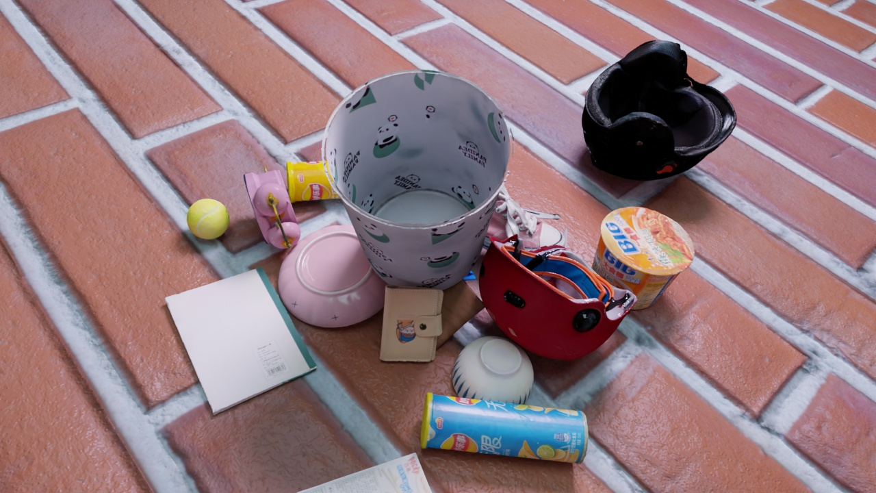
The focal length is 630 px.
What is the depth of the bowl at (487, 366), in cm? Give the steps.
Endpoints: (452, 371), (533, 371)
Actual size ≈ 11.5 cm
Apparent size = 533 - 452 = 81 px
Depth = focal length * actual size / apparent size = 630 * 11.5 / 81 = 89.4 cm
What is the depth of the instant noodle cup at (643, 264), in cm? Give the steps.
Endpoints: (605, 216), (671, 282)
Actual size ≈ 15.4 cm
Apparent size = sqrt((671 - 605)^2 + (282 - 216)^2) = 93 px
Depth = focal length * actual size / apparent size = 630 * 15.4 / 93 = 104.3 cm
